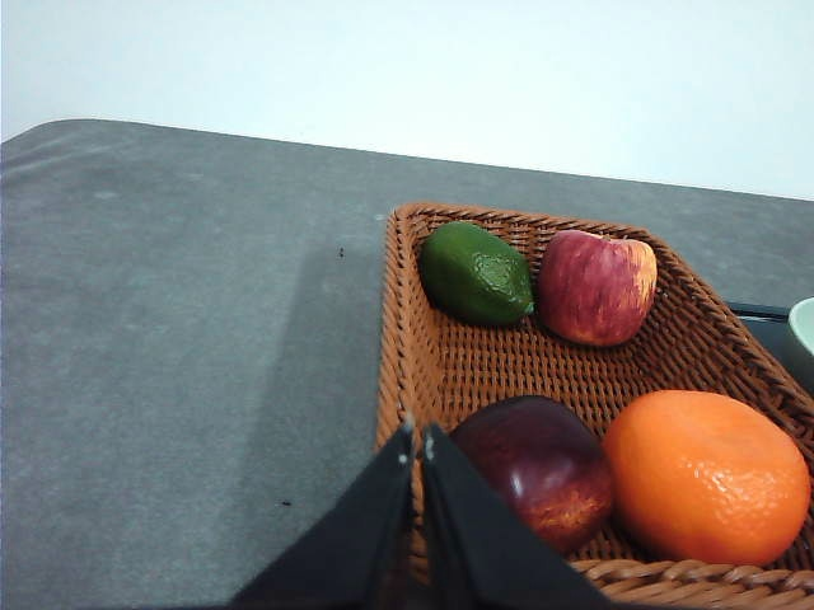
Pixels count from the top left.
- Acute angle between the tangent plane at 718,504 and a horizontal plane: 51 degrees
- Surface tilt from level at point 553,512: 52 degrees
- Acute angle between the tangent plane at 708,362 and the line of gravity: 24 degrees
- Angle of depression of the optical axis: 31 degrees
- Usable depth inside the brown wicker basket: 6 centimetres
